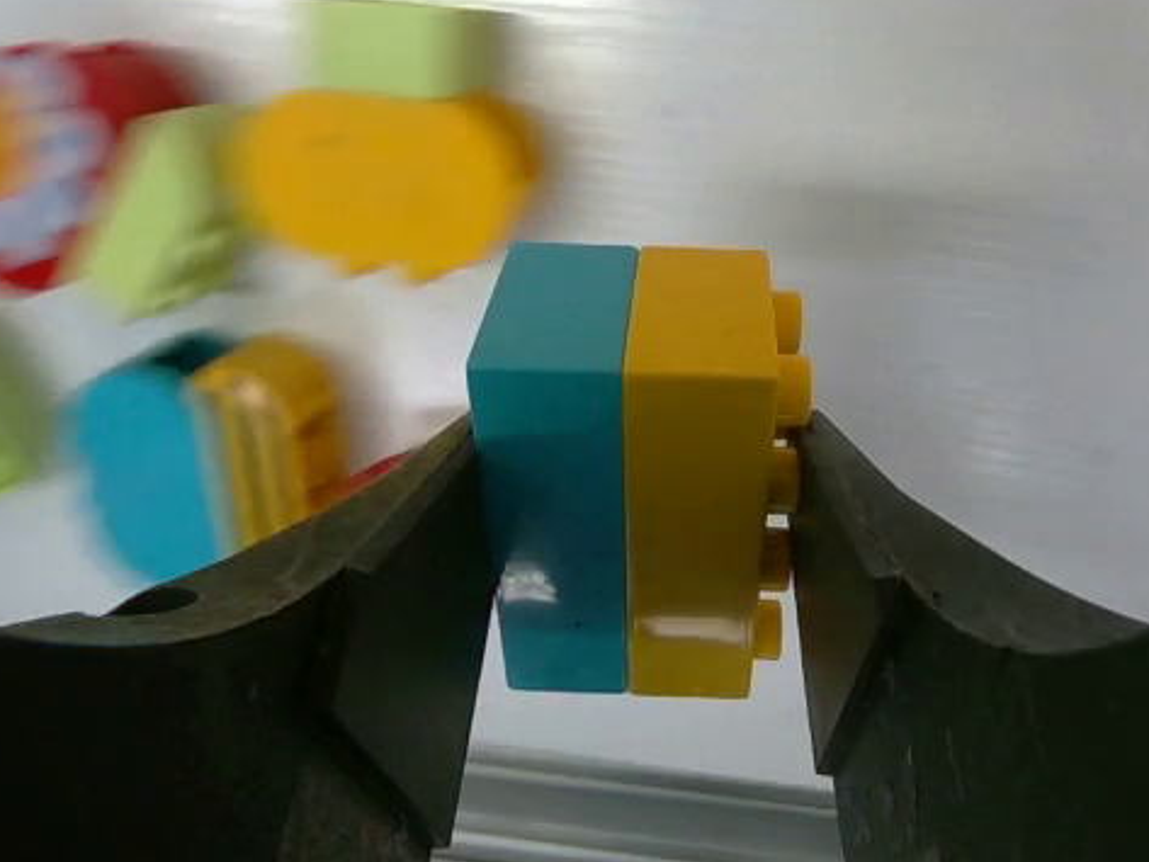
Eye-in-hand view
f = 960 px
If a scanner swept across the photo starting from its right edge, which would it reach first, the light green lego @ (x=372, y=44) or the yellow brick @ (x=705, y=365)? The yellow brick
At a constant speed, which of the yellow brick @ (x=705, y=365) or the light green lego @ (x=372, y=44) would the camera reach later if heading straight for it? The light green lego
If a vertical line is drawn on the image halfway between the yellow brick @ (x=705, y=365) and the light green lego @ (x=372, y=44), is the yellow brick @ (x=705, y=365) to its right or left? Right
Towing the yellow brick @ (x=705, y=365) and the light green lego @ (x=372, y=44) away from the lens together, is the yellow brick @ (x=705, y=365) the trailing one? Yes
